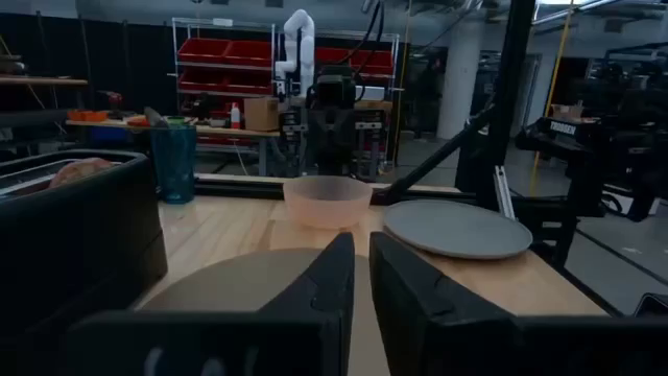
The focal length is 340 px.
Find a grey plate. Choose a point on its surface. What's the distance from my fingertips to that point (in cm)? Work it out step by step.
Where the fingertips would meet: at (367, 250), depth ≈ 11.0 cm
Grey plate: at (453, 229), depth ≈ 66.3 cm
Ahead = object depth - fingertip depth = 66.3 - 11.0 = 55.3 cm
Right of the fingertips ≈ 22.0 cm
Down from the fingertips ≈ 5.5 cm
Distance = √(ahead² + right² + down²) = √(55.3² + 22.0² + 5.5²) = 59.8 cm
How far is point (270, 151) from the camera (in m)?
3.37
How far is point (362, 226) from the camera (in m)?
0.66
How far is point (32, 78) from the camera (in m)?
3.18
